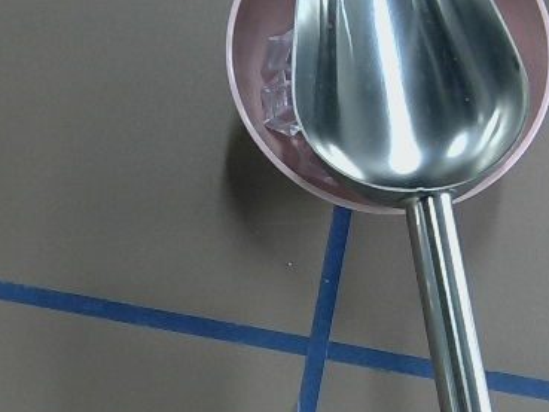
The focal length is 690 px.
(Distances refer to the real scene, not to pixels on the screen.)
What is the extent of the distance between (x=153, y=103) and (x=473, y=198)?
18.3 centimetres

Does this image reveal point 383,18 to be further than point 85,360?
No

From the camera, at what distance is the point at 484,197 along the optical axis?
0.37 metres

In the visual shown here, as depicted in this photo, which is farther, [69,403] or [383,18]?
[69,403]

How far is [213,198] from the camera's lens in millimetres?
375

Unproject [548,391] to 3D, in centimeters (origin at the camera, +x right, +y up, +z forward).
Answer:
(14.4, -9.8, 35.4)

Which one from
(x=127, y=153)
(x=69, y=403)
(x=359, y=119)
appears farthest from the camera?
(x=127, y=153)

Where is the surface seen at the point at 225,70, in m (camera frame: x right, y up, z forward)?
(-0.027, 0.075, 0.387)

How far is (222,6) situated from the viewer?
394 millimetres

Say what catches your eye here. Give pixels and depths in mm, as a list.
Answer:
- metal scoop (395,42): 307 mm

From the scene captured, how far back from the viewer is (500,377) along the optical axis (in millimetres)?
357

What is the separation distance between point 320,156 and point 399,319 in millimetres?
126

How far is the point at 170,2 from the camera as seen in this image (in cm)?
39.5

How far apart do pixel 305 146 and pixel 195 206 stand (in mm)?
81

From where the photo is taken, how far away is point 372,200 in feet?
0.94

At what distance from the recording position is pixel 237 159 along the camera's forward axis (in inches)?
14.90

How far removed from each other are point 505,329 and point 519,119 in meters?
0.13

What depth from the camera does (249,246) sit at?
0.37 meters
